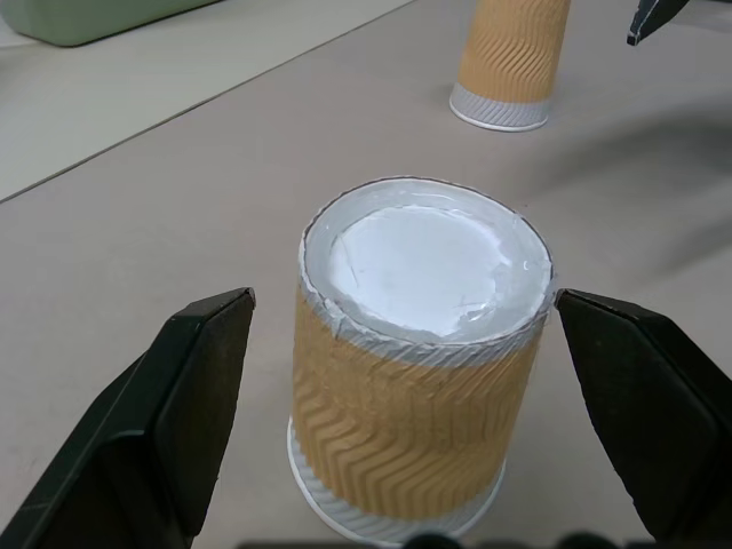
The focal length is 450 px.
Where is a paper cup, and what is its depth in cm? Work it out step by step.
Position in the image: (426, 291)
Opposite edges: (294, 354), (529, 369)
Span in pixels = sqrt((529 - 294)^2 + (369 - 354)^2) = 235 px
Physical span: about 5.4 cm
Depth = focal length * physical span / span in pixels = 450 * 5.4 / 235 = 10.3 cm
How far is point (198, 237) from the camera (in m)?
0.223
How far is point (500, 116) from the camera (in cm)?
30.0
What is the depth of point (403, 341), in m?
0.084
